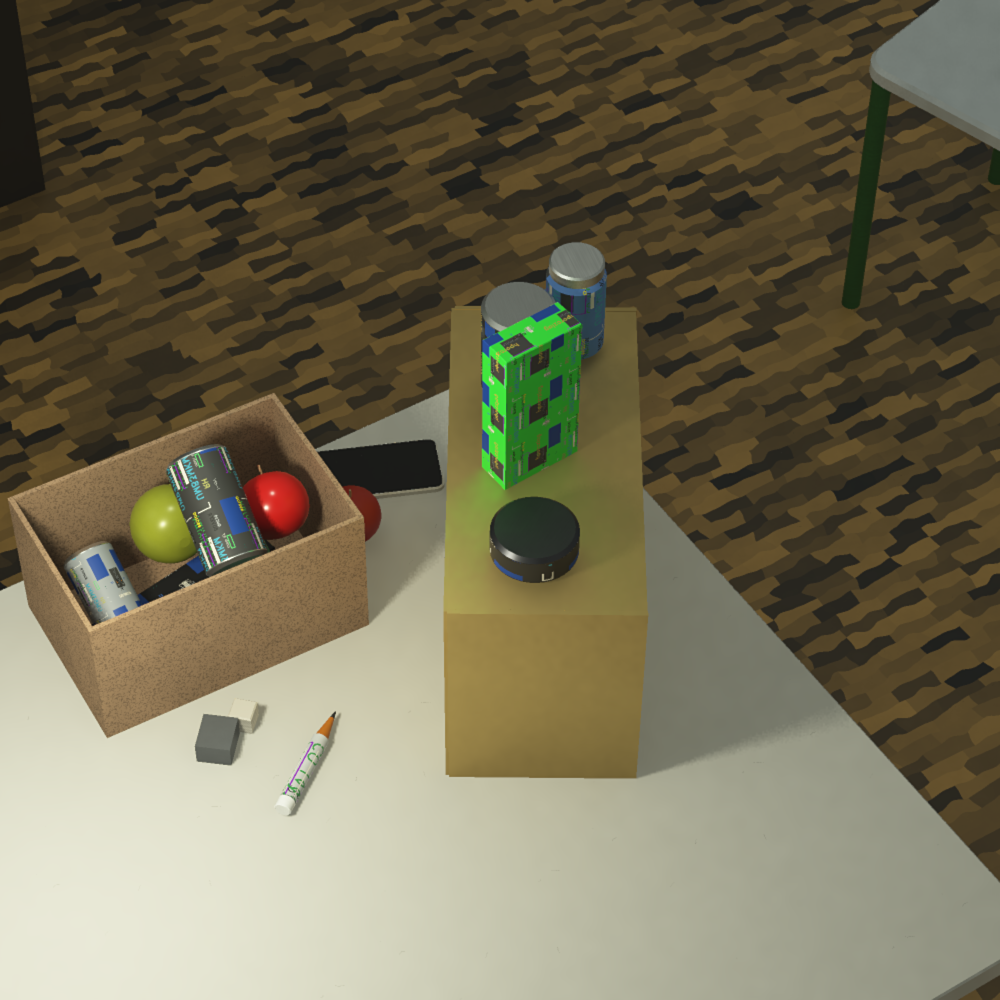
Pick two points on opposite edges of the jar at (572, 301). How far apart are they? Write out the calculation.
Real size ≈ 5.1 cm
Edge pixels: (555, 301), (605, 301)
Size in pixels = 605 - 555 = 50 px
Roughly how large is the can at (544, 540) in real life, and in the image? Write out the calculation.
Real size ≈ 8.3 cm
Edge pixels: (490, 540), (579, 540)
Size in pixels = 579 - 490 = 89 px
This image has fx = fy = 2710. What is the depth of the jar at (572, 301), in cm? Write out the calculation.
Depth = focal length · real size / size in pixels = 2710 · 5.1 / 50 = 276.4 cm
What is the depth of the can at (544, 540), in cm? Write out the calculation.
Depth = focal length · real size / size in pixels = 2710 · 8.3 / 89 = 252.7 cm
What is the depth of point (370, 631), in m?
2.842
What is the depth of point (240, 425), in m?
2.836
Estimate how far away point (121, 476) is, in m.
2.794
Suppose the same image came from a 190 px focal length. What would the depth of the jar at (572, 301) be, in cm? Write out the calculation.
Depth = focal length · real size / size in pixels = 190 · 5.1 / 50 = 19.4 cm
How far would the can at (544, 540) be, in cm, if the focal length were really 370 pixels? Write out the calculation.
Depth = focal length · real size / size in pixels = 370 · 8.3 / 89 = 34.5 cm
